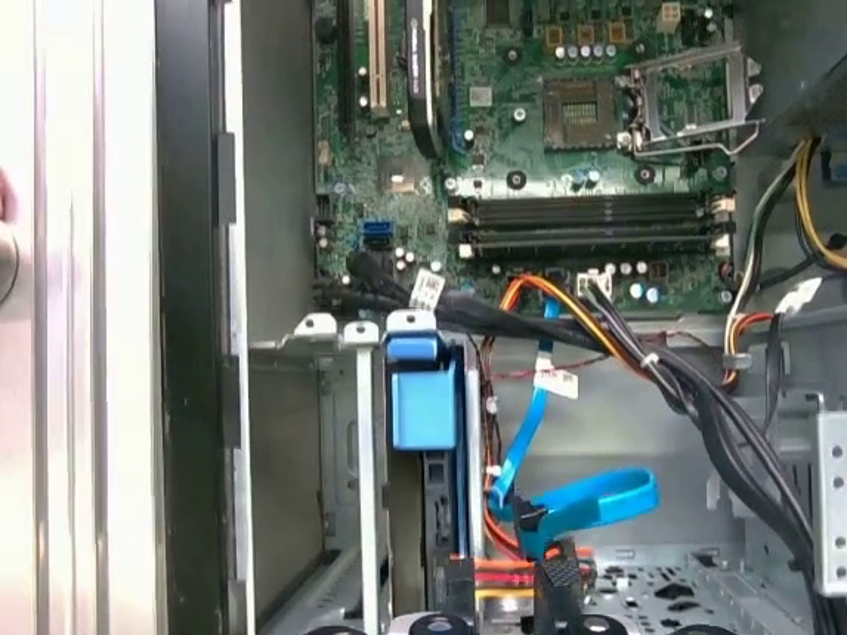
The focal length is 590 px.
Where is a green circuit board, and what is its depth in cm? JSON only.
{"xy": [507, 65], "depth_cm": 34.6}
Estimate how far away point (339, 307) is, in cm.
33.7
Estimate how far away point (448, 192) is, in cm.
34.7
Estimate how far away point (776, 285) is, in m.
0.34
